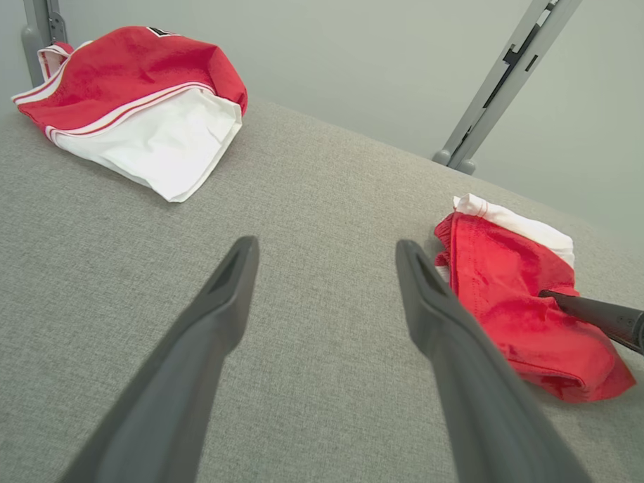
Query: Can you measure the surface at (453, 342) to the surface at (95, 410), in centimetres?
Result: 19.8 cm or so.
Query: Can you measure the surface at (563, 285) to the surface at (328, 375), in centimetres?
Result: 23.0 cm or so.
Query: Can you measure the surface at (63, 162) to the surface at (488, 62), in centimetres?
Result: 77.8 cm or so.
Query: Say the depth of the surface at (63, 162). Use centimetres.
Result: 28.0 cm or so.
